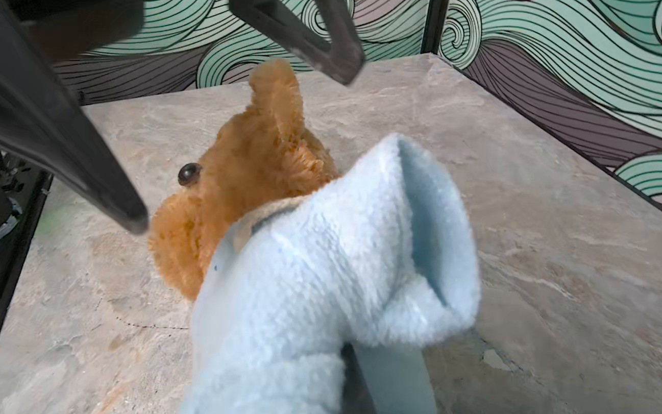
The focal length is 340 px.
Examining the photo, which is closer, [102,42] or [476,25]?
[102,42]

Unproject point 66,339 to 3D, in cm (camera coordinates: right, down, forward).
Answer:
(-23.2, 10.6, 30.8)

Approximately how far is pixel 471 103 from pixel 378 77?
0.586ft

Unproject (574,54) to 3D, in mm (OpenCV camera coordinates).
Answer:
(375, -222, 521)

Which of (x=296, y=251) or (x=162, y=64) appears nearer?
(x=296, y=251)

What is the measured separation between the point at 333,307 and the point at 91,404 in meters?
0.295

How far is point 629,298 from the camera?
356 mm

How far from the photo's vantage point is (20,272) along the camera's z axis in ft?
1.146

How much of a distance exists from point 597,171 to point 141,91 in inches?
29.91

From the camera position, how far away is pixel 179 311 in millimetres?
329

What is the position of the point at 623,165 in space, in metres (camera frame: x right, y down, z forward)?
(0.415, -0.059, 0.500)

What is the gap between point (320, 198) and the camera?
3.49 inches

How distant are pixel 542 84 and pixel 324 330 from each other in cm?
65.6

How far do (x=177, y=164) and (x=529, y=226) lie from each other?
45.3 centimetres

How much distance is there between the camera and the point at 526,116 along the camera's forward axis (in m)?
0.608

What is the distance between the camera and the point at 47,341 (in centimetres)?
30.7

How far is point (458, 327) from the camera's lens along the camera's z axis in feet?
0.284

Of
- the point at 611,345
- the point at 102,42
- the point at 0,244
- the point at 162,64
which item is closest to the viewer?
the point at 102,42

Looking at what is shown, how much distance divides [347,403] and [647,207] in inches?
21.16

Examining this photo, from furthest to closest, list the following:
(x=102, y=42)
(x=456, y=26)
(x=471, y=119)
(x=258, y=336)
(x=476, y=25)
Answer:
1. (x=456, y=26)
2. (x=476, y=25)
3. (x=471, y=119)
4. (x=102, y=42)
5. (x=258, y=336)

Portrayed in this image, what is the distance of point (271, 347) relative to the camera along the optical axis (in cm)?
7.4

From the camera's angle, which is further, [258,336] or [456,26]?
[456,26]

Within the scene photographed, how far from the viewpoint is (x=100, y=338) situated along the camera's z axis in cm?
31.0
